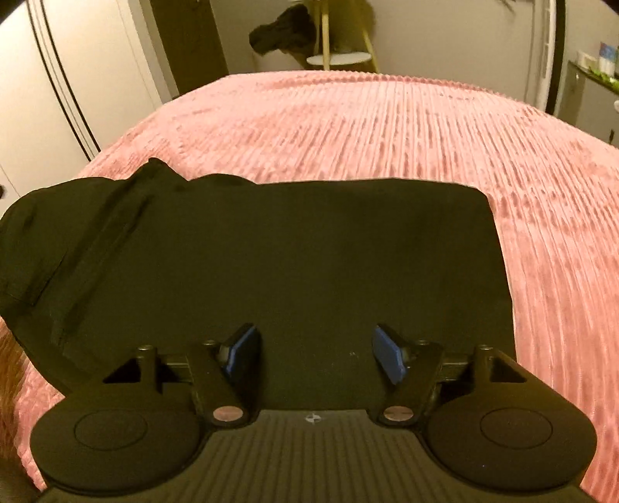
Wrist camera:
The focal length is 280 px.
### Taking 300 cm as the threshold, is point [303, 60] beyond it from the camera?
No.

### Point [479, 76] is how far from the camera?
125 cm.

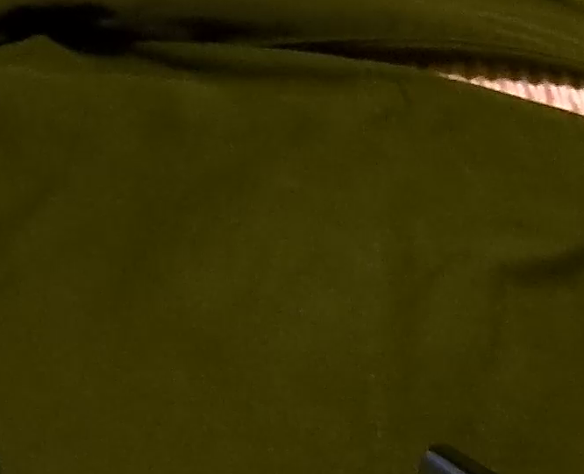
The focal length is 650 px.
### Taking 60 cm as the threshold, is point [396, 145] beyond it from the camera?
No.

### Point [92, 381] is how far from the camera?
19 cm.

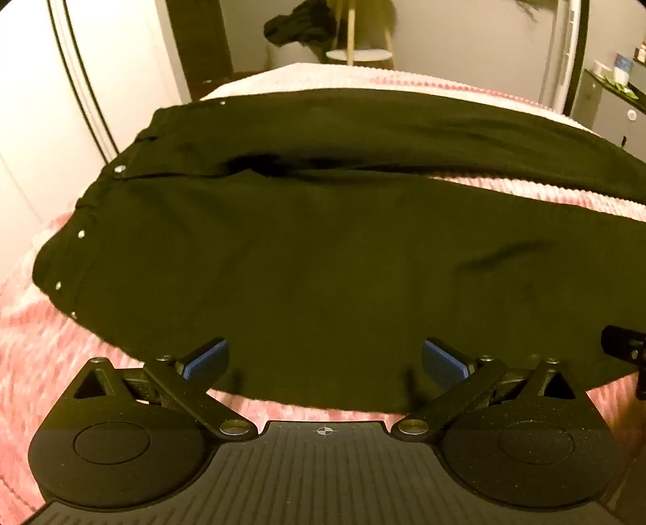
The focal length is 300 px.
### Taking 40 cm as the threshold, is point [425, 201] beyond it from the camera?
No.

### Point [519, 224] is how far from the camera?
25 cm.

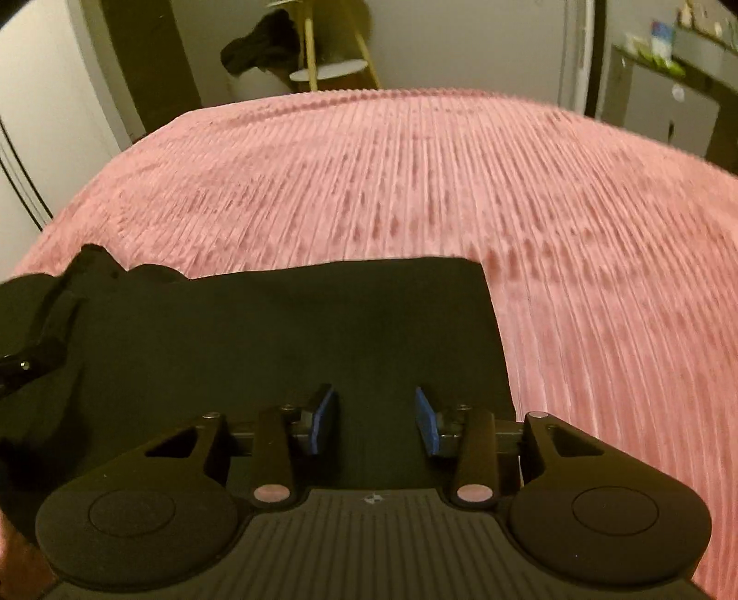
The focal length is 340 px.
### Taking 57 cm as the threshold, is point [227, 159] beyond it from the camera?
No.

### Point [611, 455] is how far from the camera?
6 cm.

